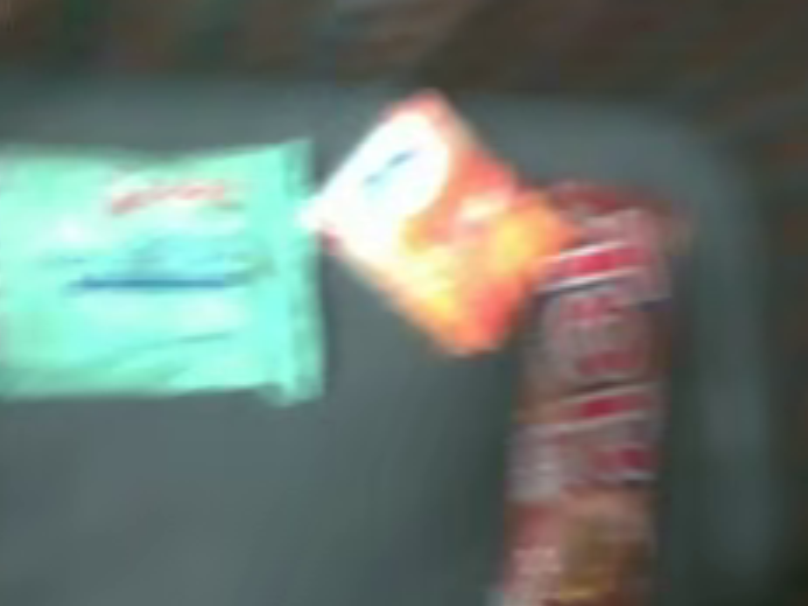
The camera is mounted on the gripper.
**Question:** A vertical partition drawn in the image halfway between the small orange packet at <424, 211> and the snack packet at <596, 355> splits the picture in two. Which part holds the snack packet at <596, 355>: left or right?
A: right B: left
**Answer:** A: right

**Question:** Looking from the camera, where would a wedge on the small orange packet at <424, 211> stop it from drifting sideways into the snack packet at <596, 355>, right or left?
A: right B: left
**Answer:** A: right

